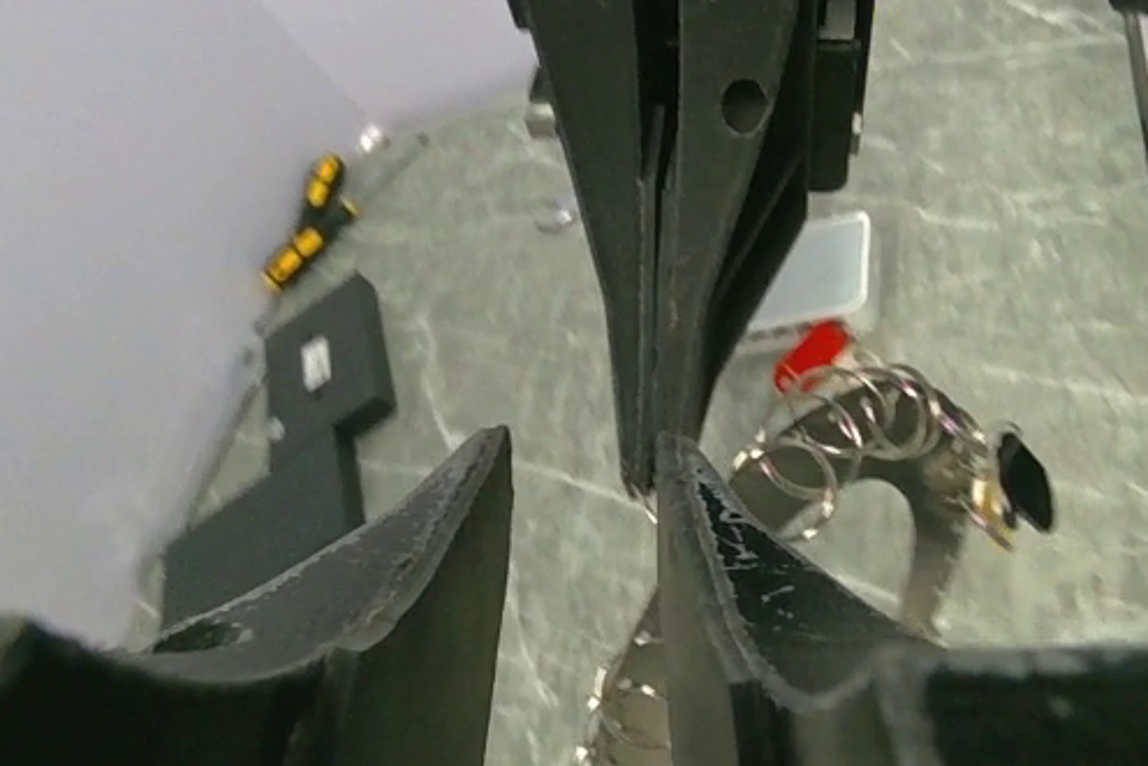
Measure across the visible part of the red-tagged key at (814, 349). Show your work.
Physical size ≈ 4.6 cm
Opposite edges: (773, 374), (846, 330)
Size in the image = √((846 - 773)² + (374 - 330)²) = 85 px
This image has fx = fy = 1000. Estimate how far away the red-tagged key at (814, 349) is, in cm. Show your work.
Distance = focal length × physical size / size in the image = 1000 × 4.6 / 85 = 54.1 cm
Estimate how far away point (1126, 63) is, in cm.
56.8
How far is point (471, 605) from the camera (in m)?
0.10
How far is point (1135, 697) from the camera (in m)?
0.03
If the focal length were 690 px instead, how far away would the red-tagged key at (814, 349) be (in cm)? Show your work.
Distance = focal length × physical size / size in the image = 690 × 4.6 / 85 = 37.3 cm
